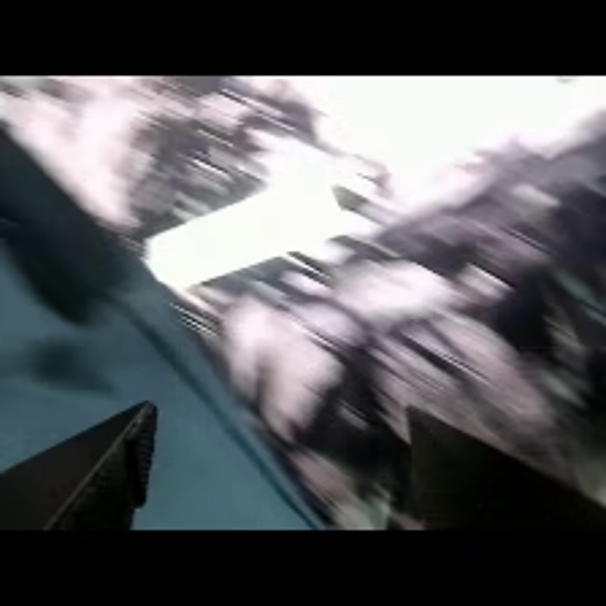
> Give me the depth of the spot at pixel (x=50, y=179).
Roughly 0.250 m
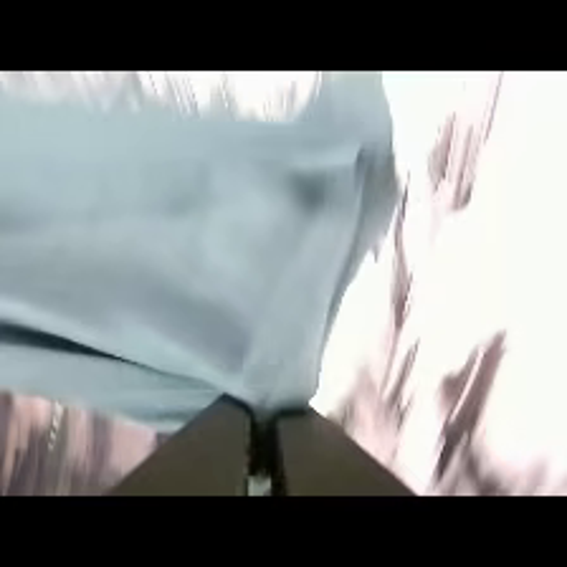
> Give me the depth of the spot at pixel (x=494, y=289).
Roughly 0.377 m
